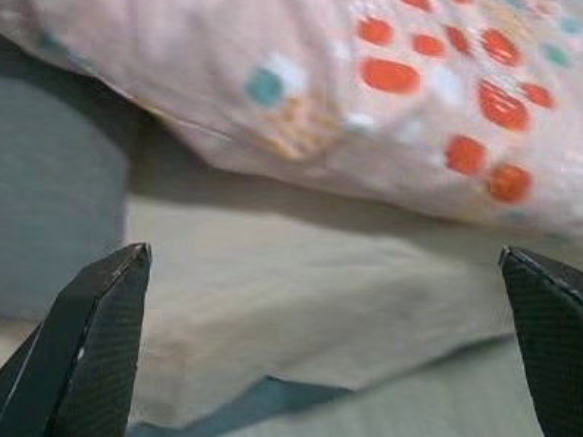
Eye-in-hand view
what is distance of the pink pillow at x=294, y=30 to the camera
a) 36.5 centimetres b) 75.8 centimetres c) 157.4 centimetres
a
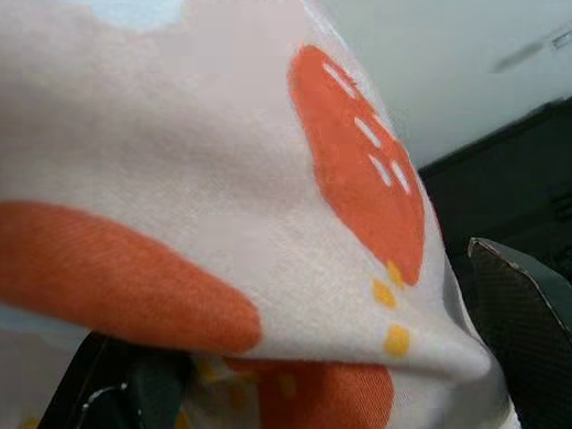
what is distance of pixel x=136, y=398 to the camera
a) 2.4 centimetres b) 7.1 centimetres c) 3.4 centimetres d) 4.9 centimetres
b
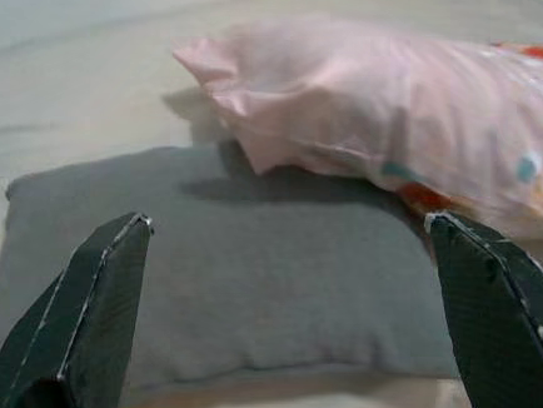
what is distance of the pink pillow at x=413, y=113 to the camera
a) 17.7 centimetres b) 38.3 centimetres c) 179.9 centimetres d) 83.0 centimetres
b
